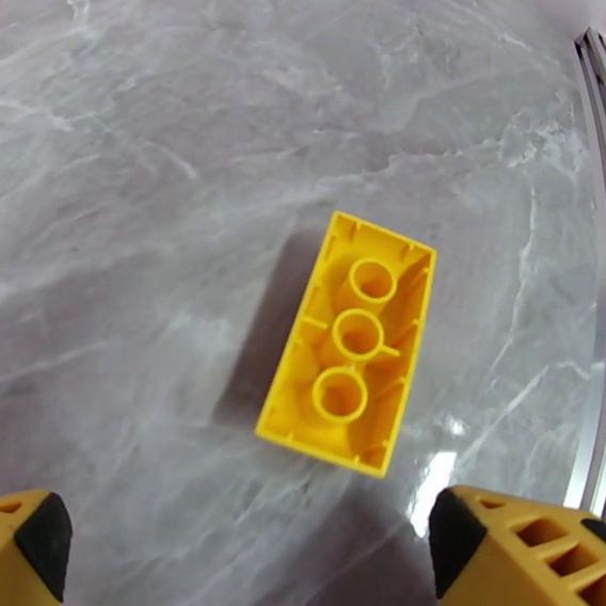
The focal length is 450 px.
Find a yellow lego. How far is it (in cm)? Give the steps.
Pixel: (337, 398)
Edges: (293, 322), (414, 365)
Size in pixels = sqrt((414 - 293)^2 + (365 - 322)^2) = 128 px
Actual size ≈ 3.1 cm
Distance = focal length * actual size / size in pixels = 450 * 3.1 / 128 = 10.9 cm
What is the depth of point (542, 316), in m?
0.14
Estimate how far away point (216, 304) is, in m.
0.13
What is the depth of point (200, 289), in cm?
13.4
